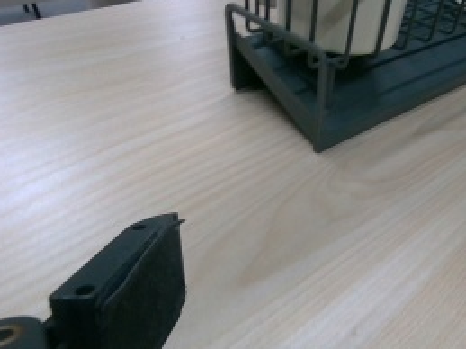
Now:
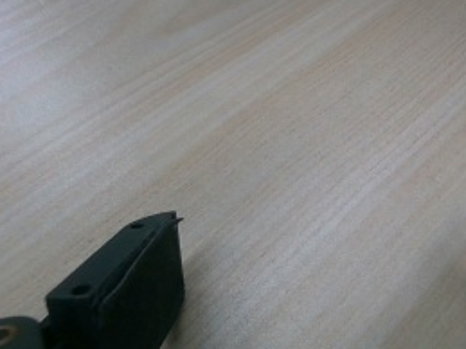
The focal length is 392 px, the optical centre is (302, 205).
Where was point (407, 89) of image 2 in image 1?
out of view
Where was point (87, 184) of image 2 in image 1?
out of view
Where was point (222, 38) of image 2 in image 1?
[292, 294]
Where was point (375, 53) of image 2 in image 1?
[433, 319]
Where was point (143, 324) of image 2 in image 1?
on the gripper
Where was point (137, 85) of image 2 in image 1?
[215, 348]
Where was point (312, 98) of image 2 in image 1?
out of view
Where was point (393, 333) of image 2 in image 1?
out of view
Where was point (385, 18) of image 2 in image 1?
[437, 279]
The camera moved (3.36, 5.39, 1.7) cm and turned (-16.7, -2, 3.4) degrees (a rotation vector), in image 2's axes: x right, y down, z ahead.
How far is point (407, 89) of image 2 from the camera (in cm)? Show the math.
Match in image 1: out of view, so can't triangulate
Depth: about 14.0 cm
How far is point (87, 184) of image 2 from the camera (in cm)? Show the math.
Match in image 1: out of view, so can't triangulate
Depth: about 11.9 cm
